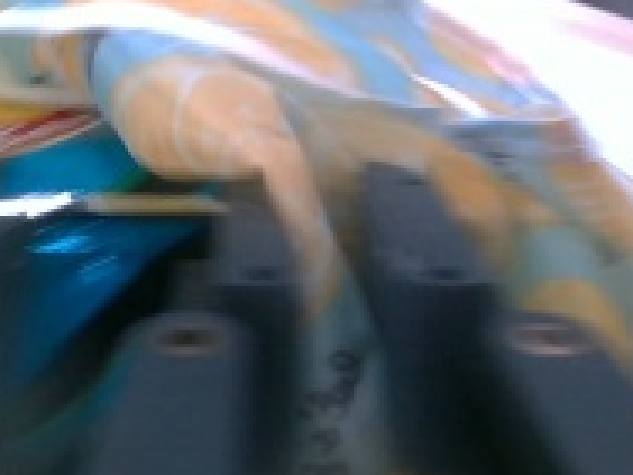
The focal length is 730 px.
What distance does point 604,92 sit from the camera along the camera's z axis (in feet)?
1.258

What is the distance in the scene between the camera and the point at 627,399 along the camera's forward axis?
0.203ft

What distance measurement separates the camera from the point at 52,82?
0.372 feet

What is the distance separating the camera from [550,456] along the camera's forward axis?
5.7cm

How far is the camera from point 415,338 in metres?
0.077

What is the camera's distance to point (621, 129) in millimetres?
360

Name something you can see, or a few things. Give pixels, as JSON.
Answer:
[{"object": "orange-print cloth bag", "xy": [220, 42]}]

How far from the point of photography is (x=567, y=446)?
0.185ft

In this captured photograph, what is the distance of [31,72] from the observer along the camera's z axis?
0.373 feet
